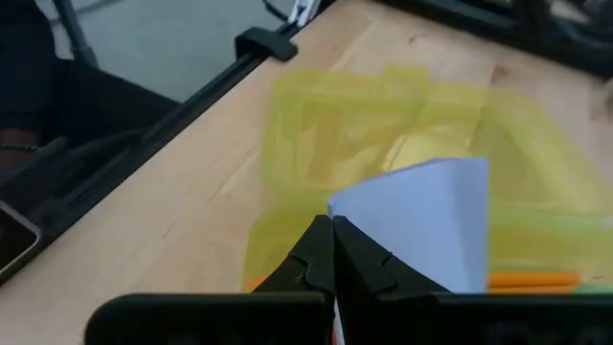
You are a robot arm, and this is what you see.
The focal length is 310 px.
I'm checking: the orange pencil at (532, 281) further than 5 in from the camera? Format: JSON
Answer:
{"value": true}
Say which is more distant from the camera: the point at (419, 142) or the pale blue notepad at (431, 216). Format: JSON
Answer:
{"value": "point at (419, 142)"}
When you look at this picture and think about how far things are from the camera, which would you say is nearer, the point at (22, 16) or the point at (396, 43)? Format: JSON
Answer:
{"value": "point at (396, 43)"}
What's the depth of the point at (595, 53) in this frame? Use inches. Format: JSON
Answer:
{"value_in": 12.2}
Tell me how far into the scene the point at (254, 81) sits, measured from the camera. Use inches. Format: JSON
Answer:
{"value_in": 10.6}
